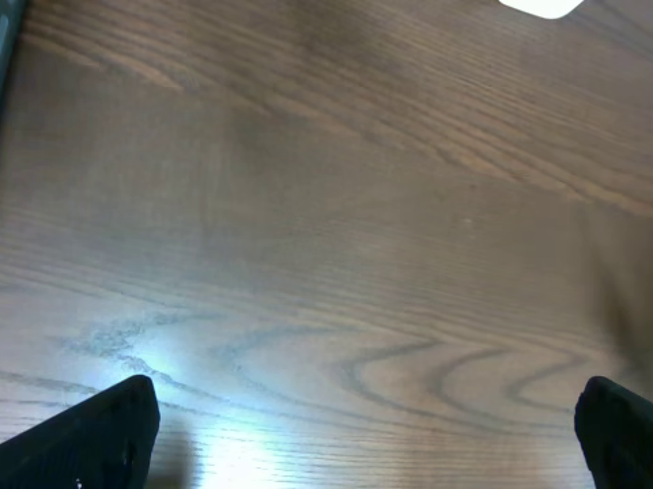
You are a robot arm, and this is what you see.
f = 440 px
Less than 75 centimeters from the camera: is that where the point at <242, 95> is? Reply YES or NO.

YES

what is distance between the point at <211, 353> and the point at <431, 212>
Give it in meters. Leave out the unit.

0.247

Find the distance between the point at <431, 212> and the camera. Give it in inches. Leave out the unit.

17.4

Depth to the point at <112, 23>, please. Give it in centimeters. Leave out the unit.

37.4

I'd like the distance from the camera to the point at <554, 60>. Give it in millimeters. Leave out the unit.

475

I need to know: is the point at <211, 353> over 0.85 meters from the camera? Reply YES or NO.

NO

